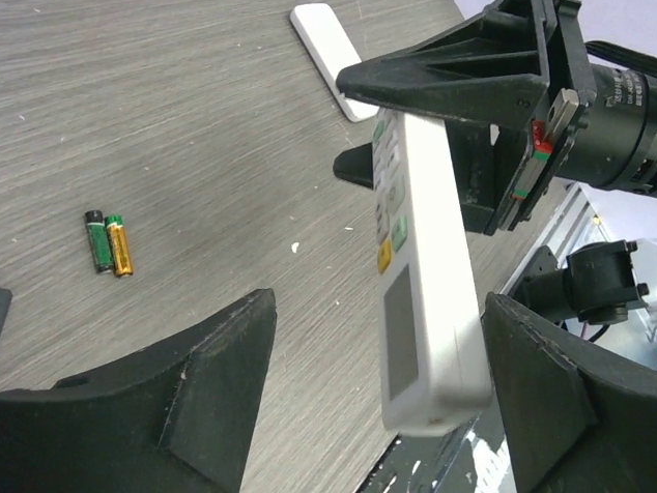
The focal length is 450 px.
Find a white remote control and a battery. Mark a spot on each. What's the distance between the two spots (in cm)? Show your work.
White remote control: at (436, 388), depth ≈ 11.3 cm
Battery: at (113, 221), depth ≈ 30.3 cm
Gap in the image plane ≈ 20.6 cm
Depth gap = 30.3 − 11.3 = 19.0 cm
Distance = √(gap in the image plane² + depth gap²) = √(20.6² + 19.0²) = 28.0 cm
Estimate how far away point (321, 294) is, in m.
0.400
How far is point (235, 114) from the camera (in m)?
0.399
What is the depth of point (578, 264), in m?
0.507
